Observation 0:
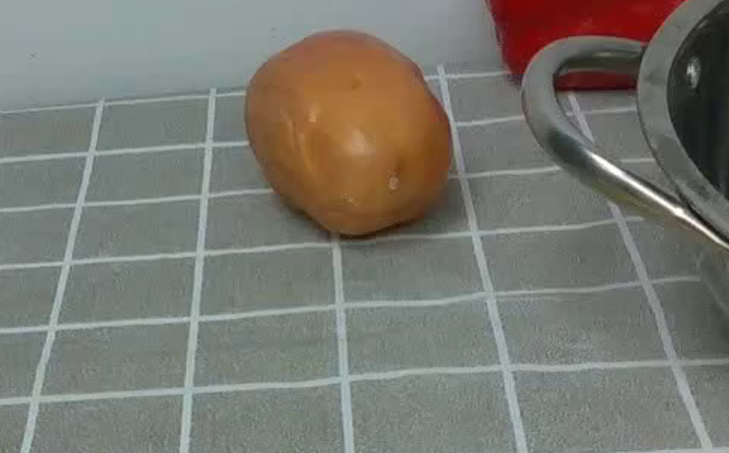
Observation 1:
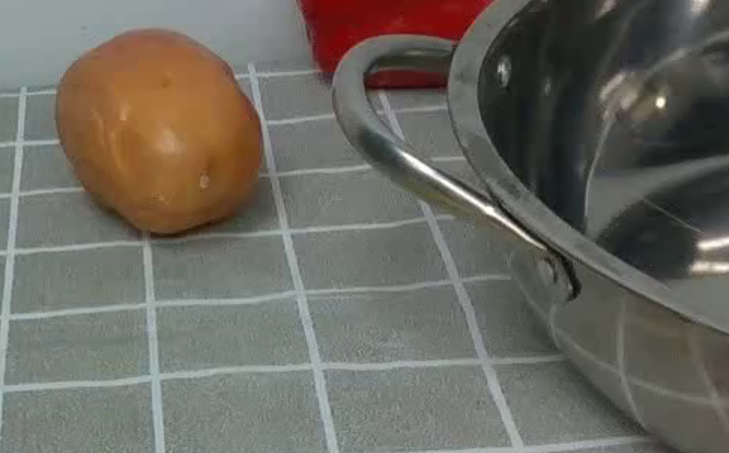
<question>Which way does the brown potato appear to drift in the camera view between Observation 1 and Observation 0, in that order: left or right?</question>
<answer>Right.</answer>
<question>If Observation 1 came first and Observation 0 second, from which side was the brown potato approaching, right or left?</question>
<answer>Left.</answer>
